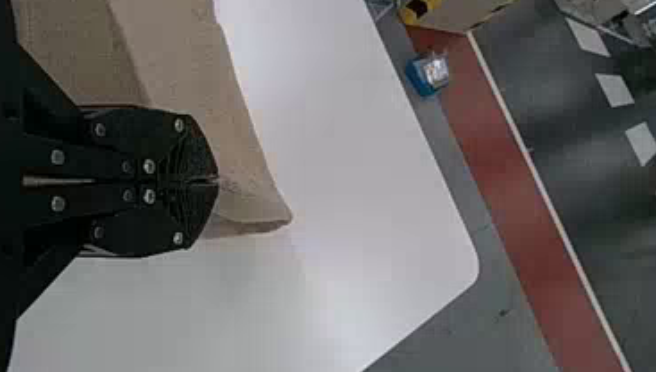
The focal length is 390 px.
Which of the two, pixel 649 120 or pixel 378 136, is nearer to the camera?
pixel 378 136

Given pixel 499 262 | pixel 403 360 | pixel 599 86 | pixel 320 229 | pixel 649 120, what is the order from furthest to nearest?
pixel 649 120 → pixel 599 86 → pixel 499 262 → pixel 403 360 → pixel 320 229

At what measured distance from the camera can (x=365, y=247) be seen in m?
0.43

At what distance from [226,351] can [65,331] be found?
110 millimetres

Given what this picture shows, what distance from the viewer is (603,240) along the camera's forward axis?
322.8 centimetres

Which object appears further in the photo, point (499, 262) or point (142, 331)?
point (499, 262)

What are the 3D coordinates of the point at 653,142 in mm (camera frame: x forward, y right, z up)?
(6359, 5627, 756)

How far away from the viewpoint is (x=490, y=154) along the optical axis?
2.50m

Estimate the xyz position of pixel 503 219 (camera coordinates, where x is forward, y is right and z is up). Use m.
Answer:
(2.305, 1.066, -0.201)

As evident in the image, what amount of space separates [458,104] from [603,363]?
1.94m

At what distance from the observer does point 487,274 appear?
6.513ft

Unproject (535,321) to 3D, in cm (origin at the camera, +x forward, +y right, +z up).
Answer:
(210.2, 115.4, -75.1)

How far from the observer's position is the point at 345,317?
38.4cm

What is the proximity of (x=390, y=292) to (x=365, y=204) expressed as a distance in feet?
0.34

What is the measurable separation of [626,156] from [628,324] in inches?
112.81

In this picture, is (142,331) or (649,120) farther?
(649,120)

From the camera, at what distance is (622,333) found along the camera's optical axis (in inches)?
109.65

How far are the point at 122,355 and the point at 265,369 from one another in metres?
0.11

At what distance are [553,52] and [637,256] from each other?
244.8cm

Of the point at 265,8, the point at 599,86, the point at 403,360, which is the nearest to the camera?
the point at 265,8

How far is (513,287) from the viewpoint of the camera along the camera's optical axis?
2106mm

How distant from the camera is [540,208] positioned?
2.68 m

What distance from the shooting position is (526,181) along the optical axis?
106.31 inches
